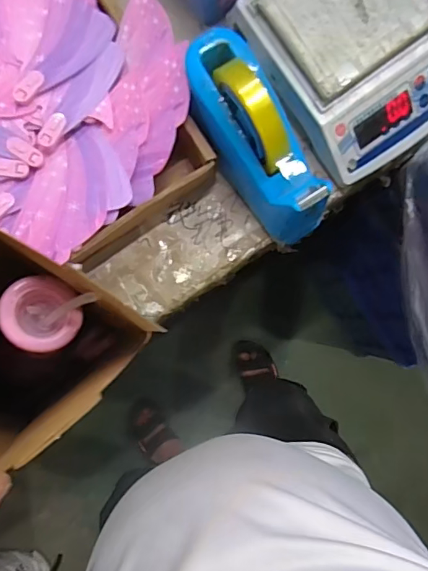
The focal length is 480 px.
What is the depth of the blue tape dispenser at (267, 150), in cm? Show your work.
Edges: (194, 39), (311, 234)
Physical size ~ 22.8 cm
Apparent size = sqrt((311 - 194)**2 + (234 - 39)**2) = 227 px
Distance from the camera = focal length * physical size / apparent size = 480 * 22.8 / 227 = 48.2 cm
